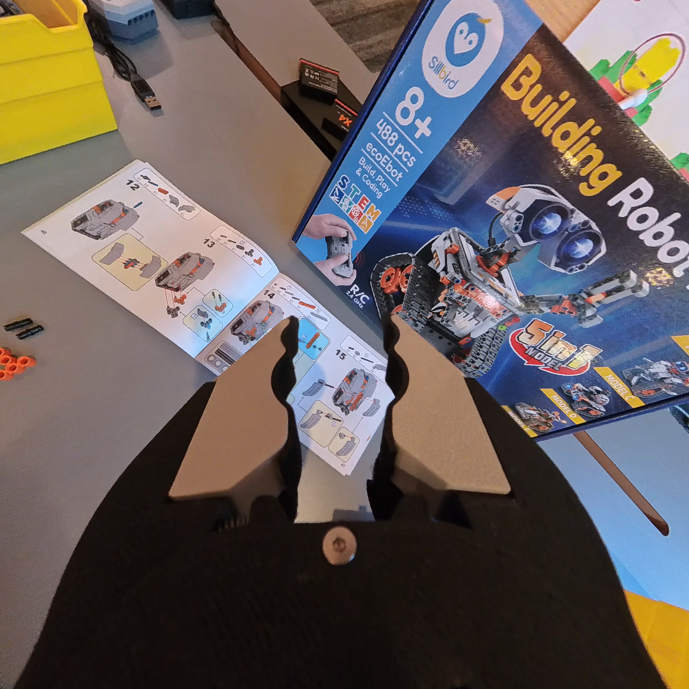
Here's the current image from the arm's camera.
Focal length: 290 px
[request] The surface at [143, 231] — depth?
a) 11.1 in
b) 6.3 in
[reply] a)
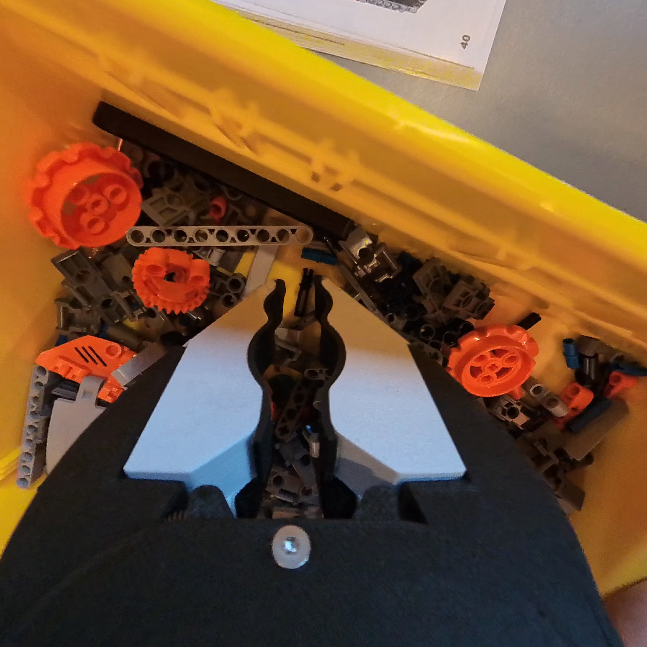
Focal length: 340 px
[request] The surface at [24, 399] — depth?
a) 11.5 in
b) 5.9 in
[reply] b)
